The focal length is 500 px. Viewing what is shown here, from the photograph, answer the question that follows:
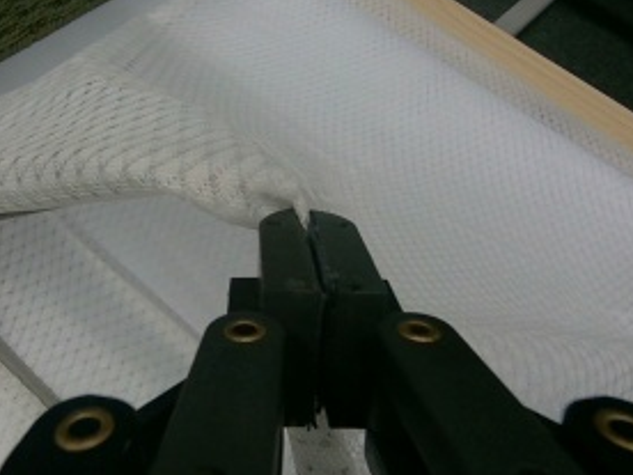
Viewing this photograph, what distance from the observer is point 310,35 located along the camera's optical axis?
0.352 metres

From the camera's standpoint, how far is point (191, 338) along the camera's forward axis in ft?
0.769

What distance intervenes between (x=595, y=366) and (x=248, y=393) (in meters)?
0.258

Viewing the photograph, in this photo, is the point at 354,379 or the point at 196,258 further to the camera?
the point at 196,258

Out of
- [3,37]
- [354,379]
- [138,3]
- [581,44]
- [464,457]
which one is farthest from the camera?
[581,44]

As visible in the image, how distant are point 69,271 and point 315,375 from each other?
0.199 m

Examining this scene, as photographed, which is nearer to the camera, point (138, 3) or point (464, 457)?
point (464, 457)

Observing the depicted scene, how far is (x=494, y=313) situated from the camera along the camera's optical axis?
0.280 m

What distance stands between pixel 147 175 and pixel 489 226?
22.2 cm

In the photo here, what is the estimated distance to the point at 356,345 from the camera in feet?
0.270

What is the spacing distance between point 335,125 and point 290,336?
25.4 cm

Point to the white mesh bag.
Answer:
(487, 164)

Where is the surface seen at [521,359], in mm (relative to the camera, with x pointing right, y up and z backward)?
(100, -60, -260)

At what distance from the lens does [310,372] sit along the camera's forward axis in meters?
0.084

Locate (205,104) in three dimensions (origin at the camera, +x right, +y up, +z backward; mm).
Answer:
(-70, 84, -307)

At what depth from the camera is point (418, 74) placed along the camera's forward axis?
1.160 ft

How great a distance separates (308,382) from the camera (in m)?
0.084

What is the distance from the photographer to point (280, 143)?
30.4 centimetres
